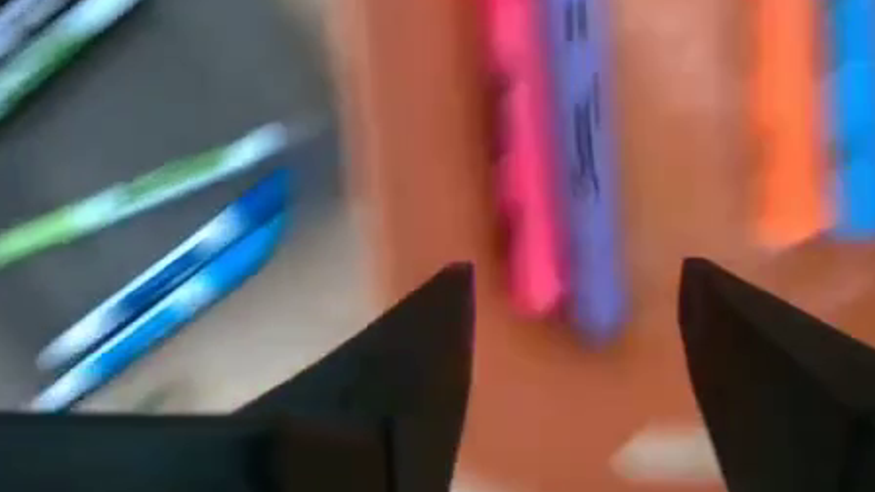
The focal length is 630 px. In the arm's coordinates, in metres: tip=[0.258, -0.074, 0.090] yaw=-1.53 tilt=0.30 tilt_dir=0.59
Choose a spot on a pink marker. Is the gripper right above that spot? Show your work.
Pink marker: at (512, 96)
Going straight down, the gripper lands at: (590, 206)
Offset right in the picture ≈ -0.025 m
Offset up in the picture ≈ 0.033 m
Picture right, in the arm's axes = (cos(yaw), sin(yaw)) = (cos(-1.53), sin(-1.53)) = (0.041, -0.999)
Picture up, in the arm's axes = (-sin(yaw), cos(yaw)) = (0.999, 0.041)
Move = offset right * picture right + offset up * picture up = -0.025 * (0.041, -0.999) + 0.033 * (0.999, 0.041) = (0.032, 0.026) m
Goal = tip + move = (0.258, -0.074) + (0.032, 0.026) = (0.290, -0.048) m
Length of the move = sqrt(0.032^2 + 0.026^2) = 0.041 m
Lined up (within 0.02 m)? 0.041 >= 0.02, so no
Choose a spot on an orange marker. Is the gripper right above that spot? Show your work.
Orange marker: at (766, 18)
Going straight down, the gripper lands at: (590, 206)
Offset right in the picture ≈ 0.050 m
Offset up in the picture ≈ 0.057 m
Picture right, in the arm's axes = (cos(yaw), sin(yaw)) = (cos(-1.53), sin(-1.53)) = (0.041, -0.999)
Picture up, in the arm's axes = (-sin(yaw), cos(yaw)) = (0.999, 0.041)
Move = offset right * picture right + offset up * picture up = 0.050 * (0.041, -0.999) + 0.057 * (0.999, 0.041) = (0.059, -0.048) m
Goal = tip + move = (0.258, -0.074) + (0.059, -0.048) = (0.317, -0.122) m
Length of the move = sqrt(0.059^2 + (-0.048)^2) = 0.076 m
Lined up (within 0.02 m)? 0.076 >= 0.02, so no
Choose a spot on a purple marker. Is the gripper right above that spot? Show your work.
Purple marker: at (579, 116)
Going straight down, the gripper lands at: (590, 206)
Offset right in the picture ≈ -0.004 m
Offset up in the picture ≈ 0.027 m
Picture right, in the arm's axes = (cos(yaw), sin(yaw)) = (cos(-1.53), sin(-1.53)) = (0.041, -0.999)
Picture up, in the arm's axes = (-sin(yaw), cos(yaw)) = (0.999, 0.041)
Move = offset right * picture right + offset up * picture up = -0.004 * (0.041, -0.999) + 0.027 * (0.999, 0.041) = (0.027, 0.005) m
Goal = tip + move = (0.258, -0.074) + (0.027, 0.005) = (0.285, -0.069) m
Length of the move = sqrt(0.027^2 + 0.005^2) = 0.027 m
Lined up (within 0.02 m)? 0.027 >= 0.02, so no
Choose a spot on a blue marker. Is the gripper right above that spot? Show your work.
Blue marker: at (854, 18)
Going straight down, the gripper lands at: (590, 206)
Offset right in the picture ≈ 0.075 m
Offset up in the picture ≈ 0.056 m
Picture right, in the arm's axes = (cos(yaw), sin(yaw)) = (cos(-1.53), sin(-1.53)) = (0.041, -0.999)
Picture up, in the arm's axes = (-sin(yaw), cos(yaw)) = (0.999, 0.041)
Move = offset right * picture right + offset up * picture up = 0.075 * (0.041, -0.999) + 0.056 * (0.999, 0.041) = (0.059, -0.073) m
Goal = tip + move = (0.258, -0.074) + (0.059, -0.073) = (0.317, -0.147) m
Length of the move = sqrt(0.059^2 + (-0.073)^2) = 0.094 m
Lined up (within 0.02 m)? 0.094 >= 0.02, so no
